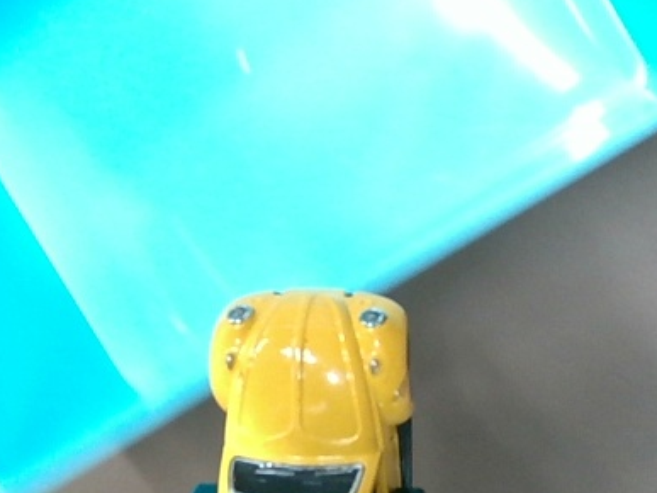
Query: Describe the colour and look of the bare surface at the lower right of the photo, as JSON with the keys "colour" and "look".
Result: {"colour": "greyish brown", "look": "plain"}
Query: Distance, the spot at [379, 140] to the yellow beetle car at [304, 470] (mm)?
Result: 198 mm.
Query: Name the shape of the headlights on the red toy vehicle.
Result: The toy vehicle is yellow, not red; its headlights are roundish.
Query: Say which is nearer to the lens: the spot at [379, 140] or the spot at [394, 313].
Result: The spot at [394, 313].
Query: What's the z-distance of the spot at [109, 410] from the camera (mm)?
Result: 324 mm.
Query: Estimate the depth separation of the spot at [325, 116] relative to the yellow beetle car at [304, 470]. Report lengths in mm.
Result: 176 mm.
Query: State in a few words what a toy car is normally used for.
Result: Playing with
